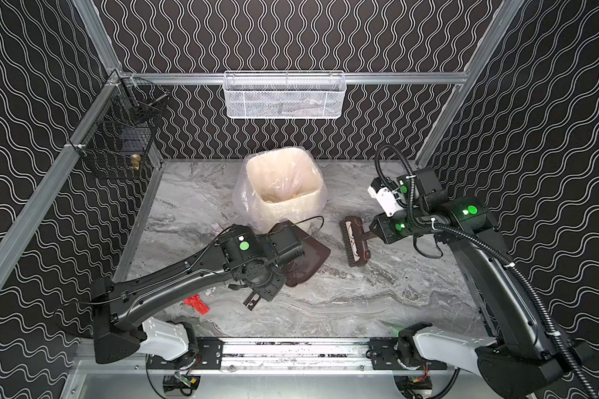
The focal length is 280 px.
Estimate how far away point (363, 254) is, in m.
0.769
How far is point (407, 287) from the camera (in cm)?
88.1
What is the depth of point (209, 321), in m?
0.821
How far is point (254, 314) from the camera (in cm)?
83.2
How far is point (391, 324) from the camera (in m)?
0.813
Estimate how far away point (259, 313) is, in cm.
83.3
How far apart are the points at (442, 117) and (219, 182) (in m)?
0.919
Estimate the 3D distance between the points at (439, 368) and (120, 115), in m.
1.278
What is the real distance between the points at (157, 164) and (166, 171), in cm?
8.8
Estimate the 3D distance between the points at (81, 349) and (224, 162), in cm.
79.7
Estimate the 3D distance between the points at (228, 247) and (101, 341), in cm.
21.2
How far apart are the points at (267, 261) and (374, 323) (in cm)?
54.3
